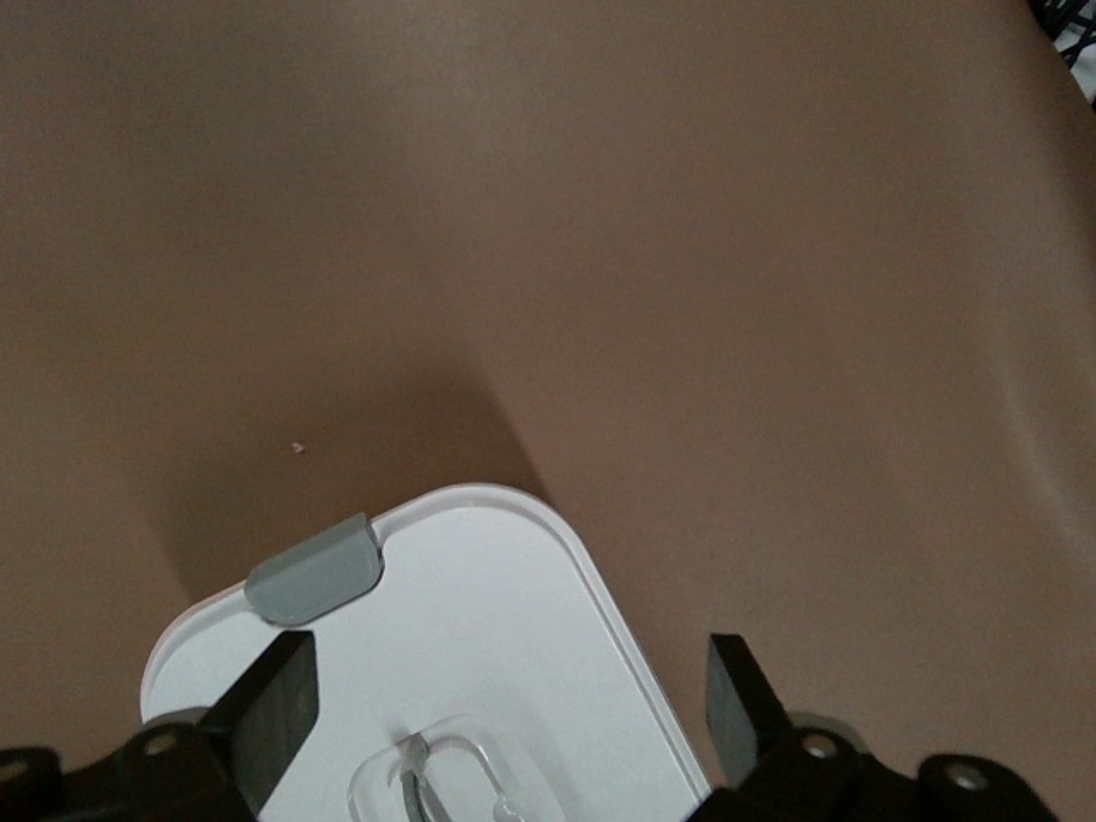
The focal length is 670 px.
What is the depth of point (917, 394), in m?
0.47
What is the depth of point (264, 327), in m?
0.45
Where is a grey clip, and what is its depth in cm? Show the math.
Location: (336, 565)
Edges: (253, 607), (379, 544)
Size in the image = sqrt((379 - 253)^2 + (607 - 544)^2) = 141 px
True size: about 6.6 cm
Distance from the camera = focal length * true size / size in the image = 670 * 6.6 / 141 = 31.4 cm
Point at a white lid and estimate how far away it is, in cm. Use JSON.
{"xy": [492, 624], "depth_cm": 31.7}
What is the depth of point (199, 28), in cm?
42.9
